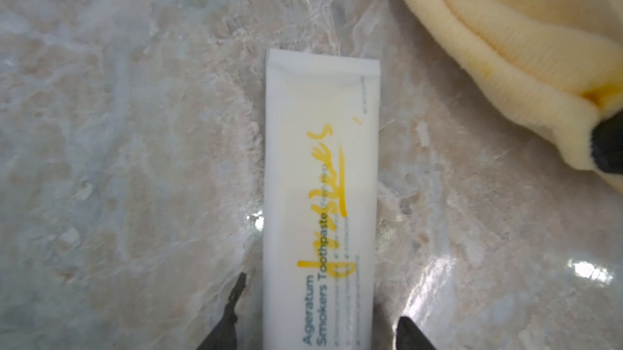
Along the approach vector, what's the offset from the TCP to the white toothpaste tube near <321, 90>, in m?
0.042 m

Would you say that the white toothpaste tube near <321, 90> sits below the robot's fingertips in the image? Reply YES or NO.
NO

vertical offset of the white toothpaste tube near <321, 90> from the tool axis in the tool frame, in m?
up 0.067 m

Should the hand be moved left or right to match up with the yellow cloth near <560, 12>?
right

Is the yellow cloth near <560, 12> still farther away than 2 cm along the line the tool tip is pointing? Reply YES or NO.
YES

